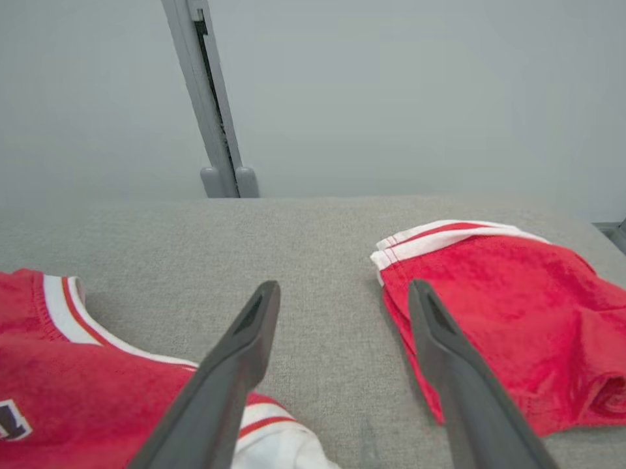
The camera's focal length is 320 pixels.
Tell me how far it is between pixel 359,324 and pixel 113,163. Give it in m. Answer in a sentence. -> They're about 0.677 m apart.
What distance is there between pixel 410,185 and pixel 413,69? Give it in m. Tell me briefly. -> Around 0.227 m.
In terms of distance to the camera, which is greater: pixel 265,271 or pixel 113,163? Answer in a sentence. -> Pixel 113,163 is the farther one.
How far off is pixel 214,60 from whoever took this picture? Give it in m. Tell me briefly. -> Maybe 0.575 m.
is pixel 359,324 nearer to camera compared to pixel 410,185
Return a boolean. -> true
how far pixel 214,60 from pixel 265,271
Give it in m. Tell me briefly. -> Around 0.461 m, point to point.
Please report the distance between the lens and pixel 585,133. Give it in m. Answer in a sentence. -> It's 0.610 m away.
